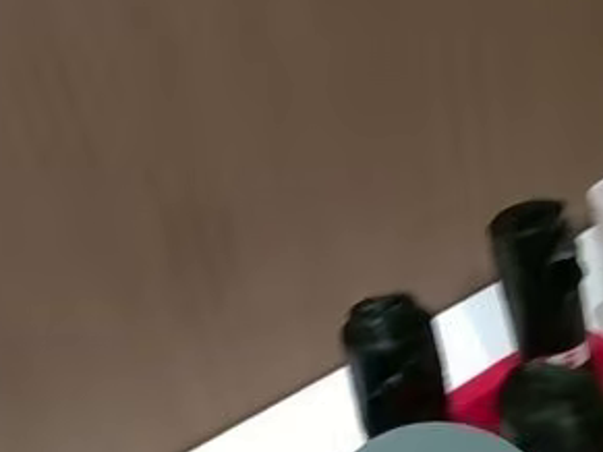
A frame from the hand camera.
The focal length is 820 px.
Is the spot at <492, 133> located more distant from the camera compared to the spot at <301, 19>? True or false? true
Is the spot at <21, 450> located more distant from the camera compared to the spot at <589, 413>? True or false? true
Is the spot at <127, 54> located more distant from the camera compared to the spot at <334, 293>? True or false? false
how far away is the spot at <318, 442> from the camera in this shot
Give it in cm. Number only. 52.6
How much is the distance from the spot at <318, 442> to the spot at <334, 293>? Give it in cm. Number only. 10.8
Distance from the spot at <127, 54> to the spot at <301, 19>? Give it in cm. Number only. 11.1
